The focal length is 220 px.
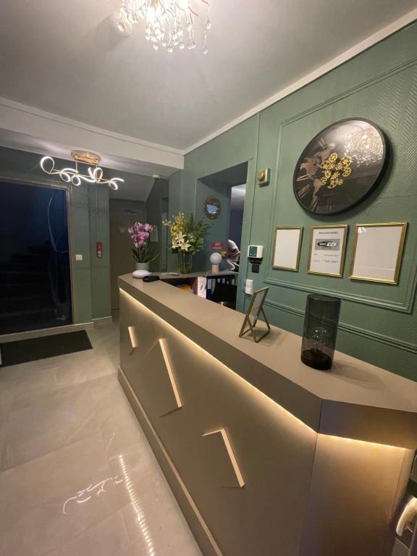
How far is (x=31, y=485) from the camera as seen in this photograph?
1.41 meters

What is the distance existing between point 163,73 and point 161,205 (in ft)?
8.53

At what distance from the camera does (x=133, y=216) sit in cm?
488

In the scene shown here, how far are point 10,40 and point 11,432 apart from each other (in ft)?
9.48

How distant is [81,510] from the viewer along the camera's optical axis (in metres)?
1.30

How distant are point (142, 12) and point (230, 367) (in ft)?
6.03

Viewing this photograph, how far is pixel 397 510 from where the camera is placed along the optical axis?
2.13ft

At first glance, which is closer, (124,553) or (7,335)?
(124,553)

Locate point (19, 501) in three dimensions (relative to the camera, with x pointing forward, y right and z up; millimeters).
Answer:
(1323, -1143, -1348)

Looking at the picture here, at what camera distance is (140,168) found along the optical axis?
3234 millimetres

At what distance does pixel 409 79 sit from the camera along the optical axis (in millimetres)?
1212

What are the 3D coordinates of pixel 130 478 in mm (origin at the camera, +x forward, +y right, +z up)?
(1486, -528, -1362)

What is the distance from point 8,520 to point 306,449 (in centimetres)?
176

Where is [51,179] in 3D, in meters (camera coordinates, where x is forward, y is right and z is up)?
(3.26, -2.34, 1.46)

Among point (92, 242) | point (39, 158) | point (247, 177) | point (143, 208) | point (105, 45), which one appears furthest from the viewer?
point (143, 208)

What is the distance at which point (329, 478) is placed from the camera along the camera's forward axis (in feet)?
2.09

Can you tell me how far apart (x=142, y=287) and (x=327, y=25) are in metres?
2.09

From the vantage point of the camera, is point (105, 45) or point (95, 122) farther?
point (95, 122)

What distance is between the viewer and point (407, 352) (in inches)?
49.7

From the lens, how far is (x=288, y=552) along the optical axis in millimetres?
708

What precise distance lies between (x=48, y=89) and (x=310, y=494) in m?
3.18

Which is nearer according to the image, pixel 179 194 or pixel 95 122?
pixel 95 122

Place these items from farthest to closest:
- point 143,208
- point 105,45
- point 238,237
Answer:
1. point 238,237
2. point 143,208
3. point 105,45
